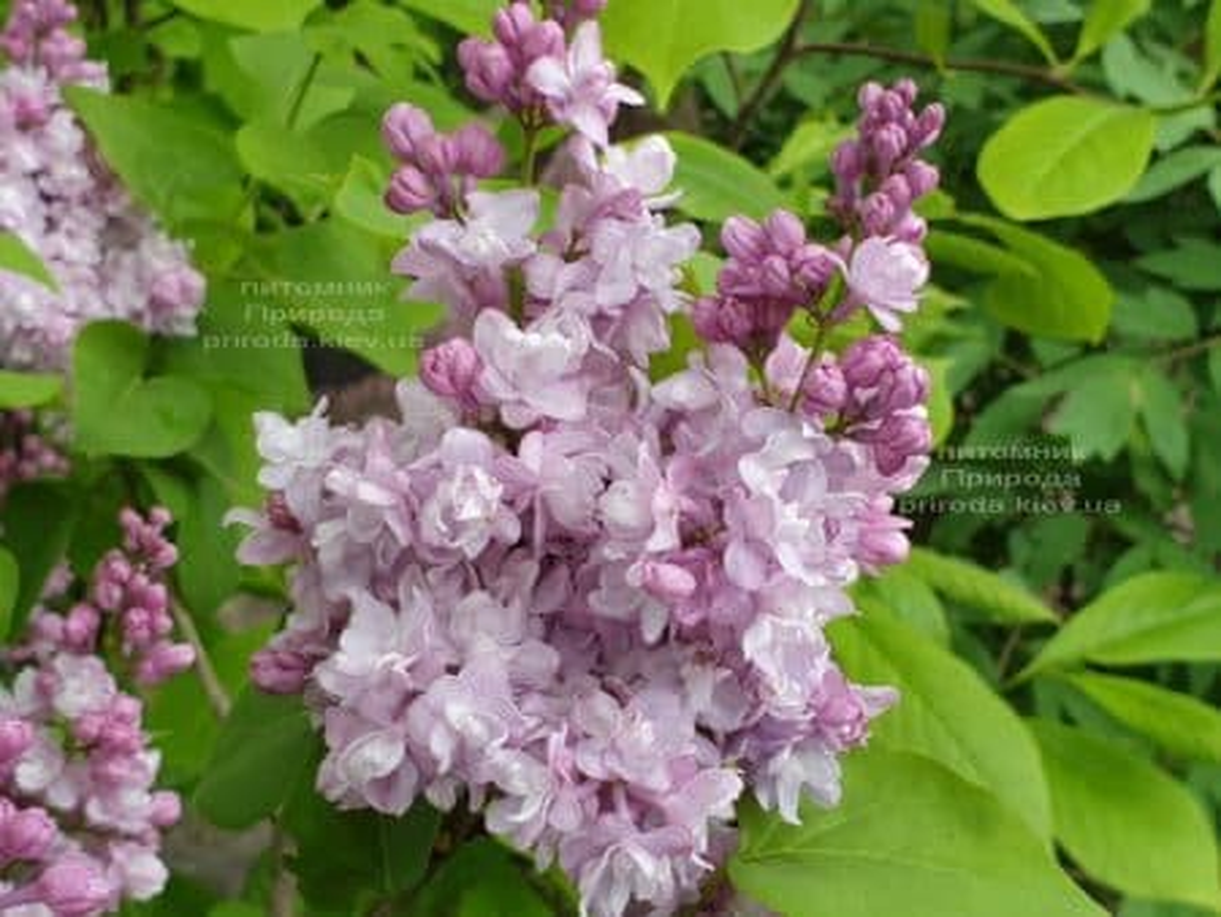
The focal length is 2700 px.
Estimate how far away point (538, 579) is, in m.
0.517
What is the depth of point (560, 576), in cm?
51.6
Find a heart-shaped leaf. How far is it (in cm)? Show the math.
Pixel: (131, 397)
Edge pixels: (77, 348), (188, 446)
Size in the image = √((188 − 77)² + (446 − 348)²) = 148 px
Actual size ≈ 3.9 cm
Distance = focal length × actual size ÷ size in the image = 2700 × 3.9 ÷ 148 = 71.1 cm
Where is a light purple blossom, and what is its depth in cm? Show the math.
Pixel: (582, 85)
Edge pixels: (568, 47), (606, 145)
Size in the image = √((606 − 568)² + (145 − 47)²) = 105 px
Actual size ≈ 2.0 cm
Distance = focal length × actual size ÷ size in the image = 2700 × 2.0 ÷ 105 = 51.4 cm
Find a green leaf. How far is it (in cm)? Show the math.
Pixel: (945, 714)
Edge pixels: (839, 622), (1048, 809)
Size in the image = √((1048 − 839)² + (809 − 622)²) = 280 px
Actual size ≈ 6.8 cm
Distance = focal length × actual size ÷ size in the image = 2700 × 6.8 ÷ 280 = 65.6 cm
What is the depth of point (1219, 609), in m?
0.773
